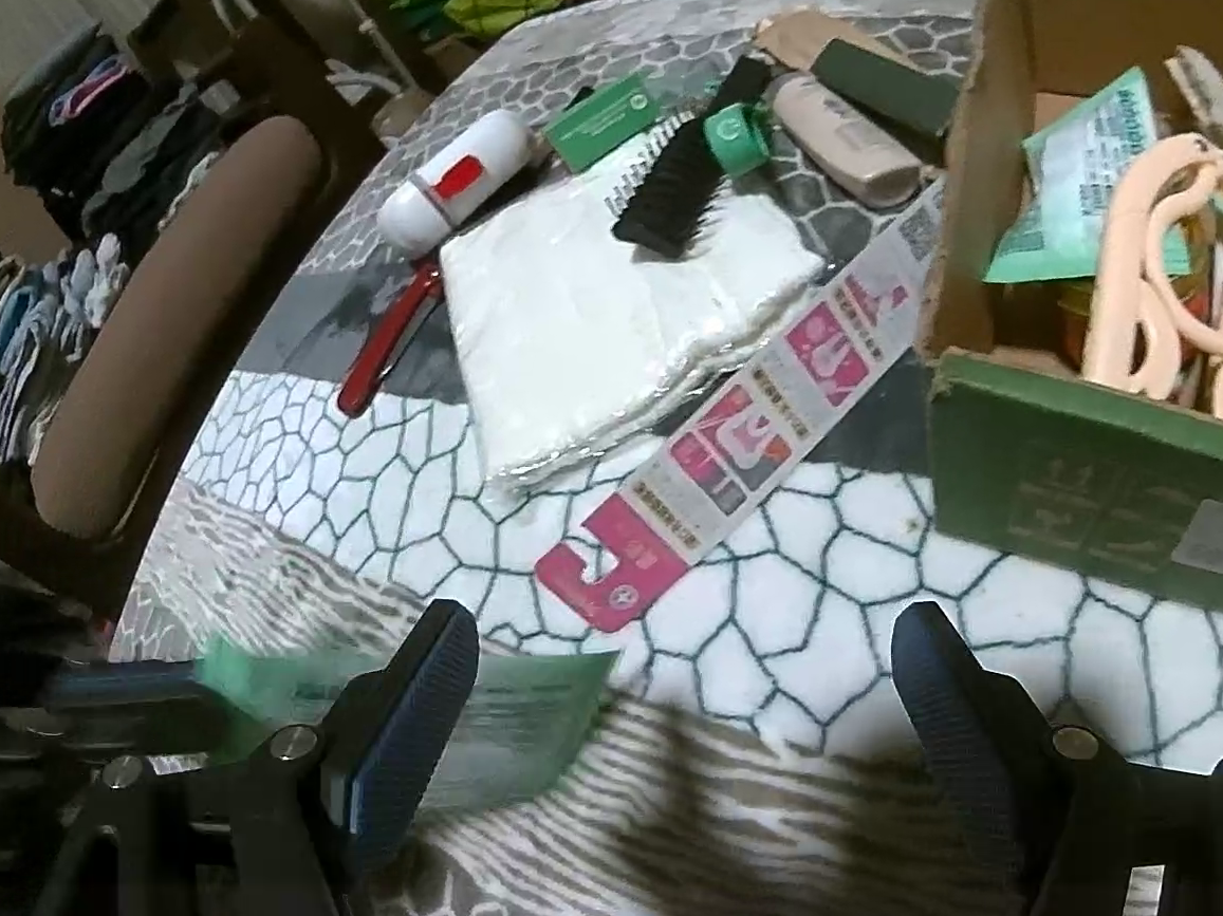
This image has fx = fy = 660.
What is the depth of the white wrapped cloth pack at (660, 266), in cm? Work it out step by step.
Real span ~ 15.4 cm
Endpoints: (464, 383), (773, 201)
Span in pixels = sqrt((773 - 464)**2 + (383 - 201)**2) = 359 px
Depth = focal length * real span / span in pixels = 660 * 15.4 / 359 = 28.3 cm
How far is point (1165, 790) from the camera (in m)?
0.060
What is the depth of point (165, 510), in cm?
38.0
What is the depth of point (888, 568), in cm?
19.3
